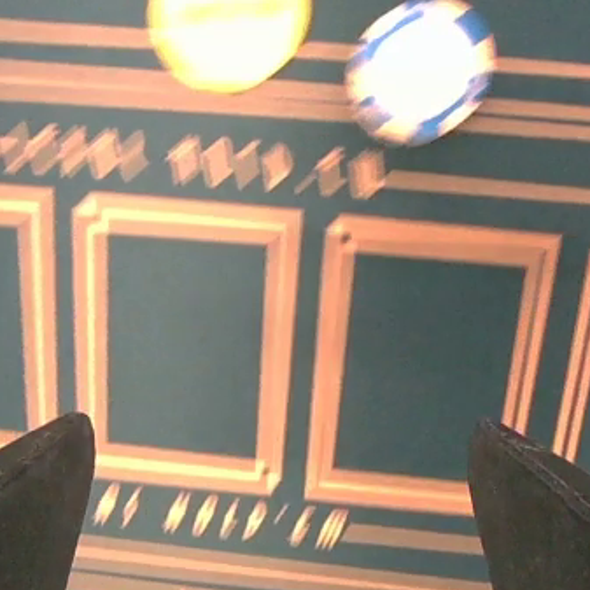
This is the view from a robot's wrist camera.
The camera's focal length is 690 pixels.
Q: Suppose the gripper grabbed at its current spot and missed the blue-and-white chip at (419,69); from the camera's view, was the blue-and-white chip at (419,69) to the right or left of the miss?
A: right
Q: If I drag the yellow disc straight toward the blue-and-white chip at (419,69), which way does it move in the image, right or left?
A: right
